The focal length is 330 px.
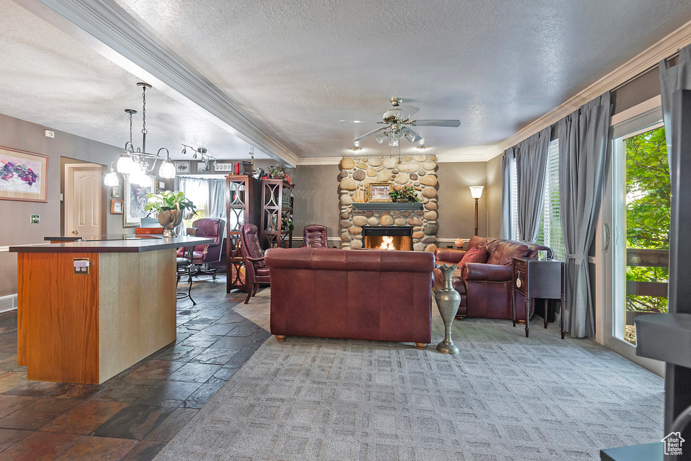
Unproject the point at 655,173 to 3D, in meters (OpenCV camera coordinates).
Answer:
(2.54, -0.47, 2.69)

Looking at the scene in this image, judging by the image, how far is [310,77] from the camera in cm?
325

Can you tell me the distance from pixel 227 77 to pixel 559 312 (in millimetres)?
4505

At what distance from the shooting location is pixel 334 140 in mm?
5648

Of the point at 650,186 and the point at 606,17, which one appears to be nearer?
the point at 606,17

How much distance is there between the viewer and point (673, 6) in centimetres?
213

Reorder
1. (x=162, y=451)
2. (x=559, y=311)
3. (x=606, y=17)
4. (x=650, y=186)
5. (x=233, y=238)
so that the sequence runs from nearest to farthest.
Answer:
(x=162, y=451), (x=606, y=17), (x=650, y=186), (x=559, y=311), (x=233, y=238)

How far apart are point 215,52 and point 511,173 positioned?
4.75 m

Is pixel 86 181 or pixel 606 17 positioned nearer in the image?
pixel 606 17

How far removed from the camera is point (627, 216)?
2.99 meters

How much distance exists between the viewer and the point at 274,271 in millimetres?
3141

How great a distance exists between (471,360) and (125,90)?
4.36m

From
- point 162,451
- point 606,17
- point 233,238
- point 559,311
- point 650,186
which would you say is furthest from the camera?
point 233,238

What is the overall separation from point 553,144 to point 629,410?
3244 millimetres

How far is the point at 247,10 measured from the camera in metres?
2.23

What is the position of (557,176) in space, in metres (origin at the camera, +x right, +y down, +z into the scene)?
(2.67, -0.68, 4.14)

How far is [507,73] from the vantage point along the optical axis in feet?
10.3

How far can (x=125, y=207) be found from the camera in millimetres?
6301

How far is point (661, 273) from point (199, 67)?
14.3ft

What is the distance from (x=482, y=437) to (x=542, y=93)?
3.45 meters

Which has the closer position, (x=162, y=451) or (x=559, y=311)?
(x=162, y=451)

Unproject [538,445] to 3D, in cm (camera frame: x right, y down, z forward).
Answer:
(100, 111, 170)

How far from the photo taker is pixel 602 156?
10.3 ft
